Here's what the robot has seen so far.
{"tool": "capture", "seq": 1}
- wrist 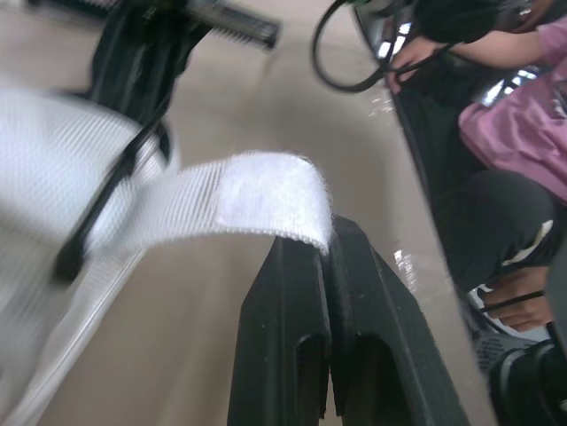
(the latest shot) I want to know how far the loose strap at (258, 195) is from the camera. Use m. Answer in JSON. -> {"value_m": 0.069}
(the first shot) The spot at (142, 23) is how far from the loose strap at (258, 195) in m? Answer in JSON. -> {"value_m": 0.118}
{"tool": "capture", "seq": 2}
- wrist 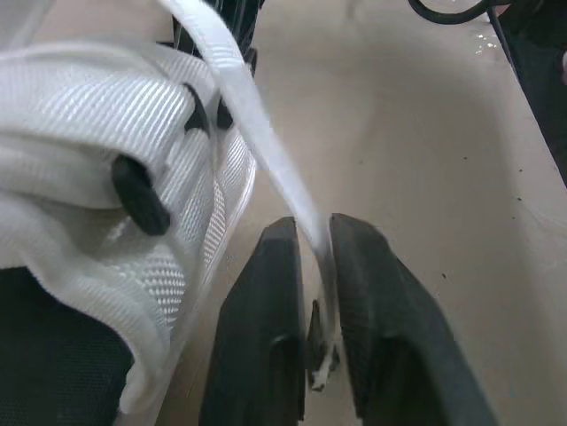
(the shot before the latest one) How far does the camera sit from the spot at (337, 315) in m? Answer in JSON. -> {"value_m": 0.062}
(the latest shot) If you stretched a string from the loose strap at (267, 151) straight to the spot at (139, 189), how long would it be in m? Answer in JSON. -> {"value_m": 0.028}
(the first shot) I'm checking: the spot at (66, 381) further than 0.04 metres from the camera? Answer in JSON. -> {"value": true}
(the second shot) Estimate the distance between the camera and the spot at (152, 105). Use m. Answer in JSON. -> {"value_m": 0.064}
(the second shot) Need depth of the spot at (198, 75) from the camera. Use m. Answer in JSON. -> {"value_m": 0.079}
